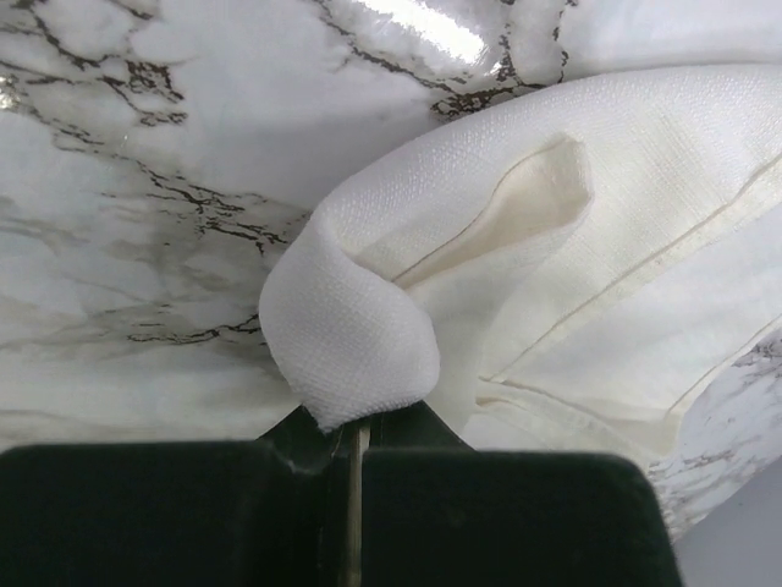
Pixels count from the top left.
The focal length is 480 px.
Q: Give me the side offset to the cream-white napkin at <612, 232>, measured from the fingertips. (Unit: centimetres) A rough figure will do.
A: Right 8 centimeters
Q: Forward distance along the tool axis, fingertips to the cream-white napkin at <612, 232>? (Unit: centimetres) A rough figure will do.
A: Approximately 4 centimeters
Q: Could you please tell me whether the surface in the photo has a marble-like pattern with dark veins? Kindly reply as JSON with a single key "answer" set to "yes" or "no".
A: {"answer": "yes"}
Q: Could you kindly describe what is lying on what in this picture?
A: A white cloth on a marble-patterned surface
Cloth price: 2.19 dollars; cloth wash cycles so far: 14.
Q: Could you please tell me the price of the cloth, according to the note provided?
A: 2.19 dollars
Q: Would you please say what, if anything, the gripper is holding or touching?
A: A white cloth
